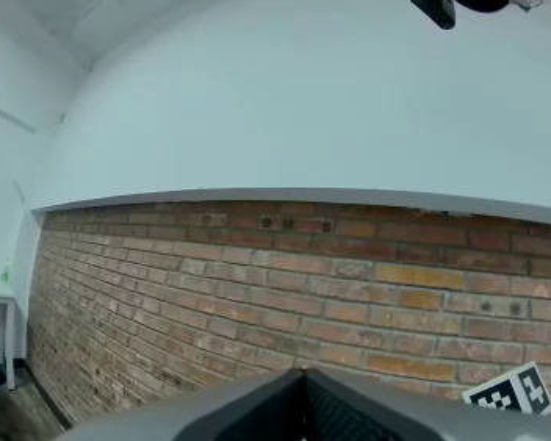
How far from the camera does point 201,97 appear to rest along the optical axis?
858 mm

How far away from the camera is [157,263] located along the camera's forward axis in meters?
0.87

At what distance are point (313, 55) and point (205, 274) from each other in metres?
0.80

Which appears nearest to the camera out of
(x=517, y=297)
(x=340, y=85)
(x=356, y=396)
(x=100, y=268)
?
(x=356, y=396)

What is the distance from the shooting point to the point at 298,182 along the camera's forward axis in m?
0.57

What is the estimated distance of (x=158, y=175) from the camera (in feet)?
2.62

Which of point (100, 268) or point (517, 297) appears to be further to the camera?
point (100, 268)

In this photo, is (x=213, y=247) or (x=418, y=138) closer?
(x=418, y=138)

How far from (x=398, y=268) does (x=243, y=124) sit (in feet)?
1.98

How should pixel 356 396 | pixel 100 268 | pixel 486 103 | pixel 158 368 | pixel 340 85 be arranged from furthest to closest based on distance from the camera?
pixel 100 268
pixel 158 368
pixel 340 85
pixel 486 103
pixel 356 396

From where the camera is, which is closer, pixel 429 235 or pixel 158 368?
pixel 429 235

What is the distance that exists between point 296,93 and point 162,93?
2.317 ft

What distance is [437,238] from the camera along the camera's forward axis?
0.52 meters

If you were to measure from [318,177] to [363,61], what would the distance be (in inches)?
16.27

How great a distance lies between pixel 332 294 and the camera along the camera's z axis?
0.58 metres

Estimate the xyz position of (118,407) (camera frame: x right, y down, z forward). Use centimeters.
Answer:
(-71.5, 77.1, 74.4)

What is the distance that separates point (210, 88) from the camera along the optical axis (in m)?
0.86

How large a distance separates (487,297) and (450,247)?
0.16 metres

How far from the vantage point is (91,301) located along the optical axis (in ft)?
3.28

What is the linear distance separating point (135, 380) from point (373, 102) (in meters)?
1.25

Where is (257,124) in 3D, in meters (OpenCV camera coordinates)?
(-0.055, -0.282, 0.687)

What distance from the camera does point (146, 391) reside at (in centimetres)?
70.9

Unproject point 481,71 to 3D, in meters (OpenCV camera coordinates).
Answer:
(0.548, -0.447, 0.474)
